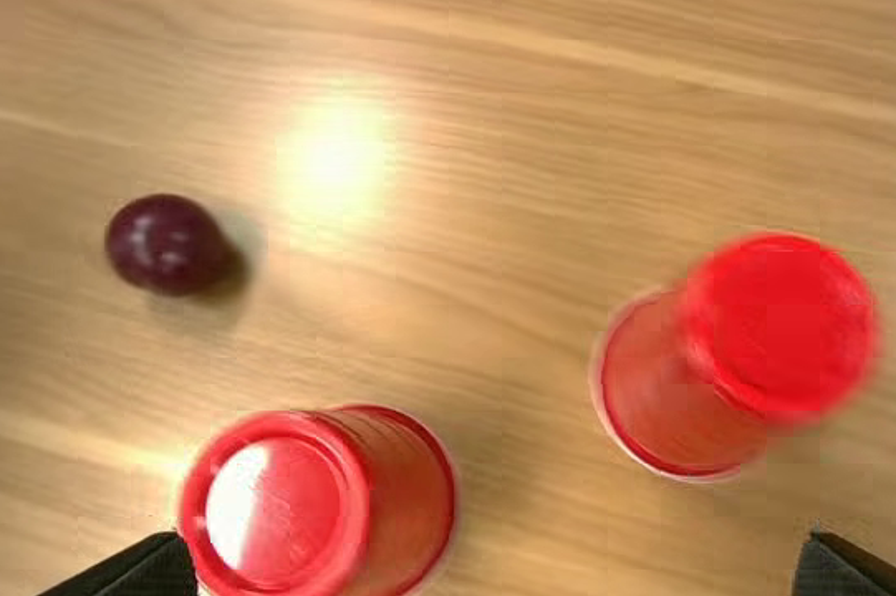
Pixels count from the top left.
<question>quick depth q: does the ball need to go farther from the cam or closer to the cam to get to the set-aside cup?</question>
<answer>Closer</answer>
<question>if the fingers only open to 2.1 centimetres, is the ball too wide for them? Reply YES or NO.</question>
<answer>YES</answer>
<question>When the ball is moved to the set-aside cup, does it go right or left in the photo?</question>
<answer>Right</answer>
